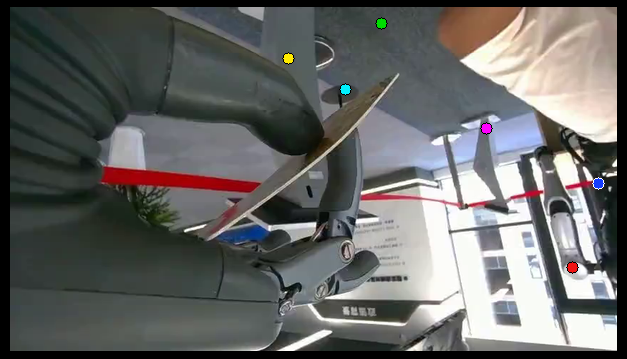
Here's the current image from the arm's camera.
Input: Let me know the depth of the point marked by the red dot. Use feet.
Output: Looks like 4.3 feet.
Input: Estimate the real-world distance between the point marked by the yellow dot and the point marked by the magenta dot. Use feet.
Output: Straight line: 8.0 feet.
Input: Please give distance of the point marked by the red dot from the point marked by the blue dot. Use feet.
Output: Straight line: 1.3 feet.
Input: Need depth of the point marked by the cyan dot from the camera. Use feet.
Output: Maybe 7.7 feet.
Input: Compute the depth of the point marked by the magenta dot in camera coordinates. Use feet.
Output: The camera is 9.6 feet from the point marked by the magenta dot.
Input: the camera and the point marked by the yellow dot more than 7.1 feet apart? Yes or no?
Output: no
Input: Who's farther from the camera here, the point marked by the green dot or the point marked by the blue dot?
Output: The point marked by the green dot.
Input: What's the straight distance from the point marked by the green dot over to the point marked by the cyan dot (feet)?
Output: ~2.3 feet
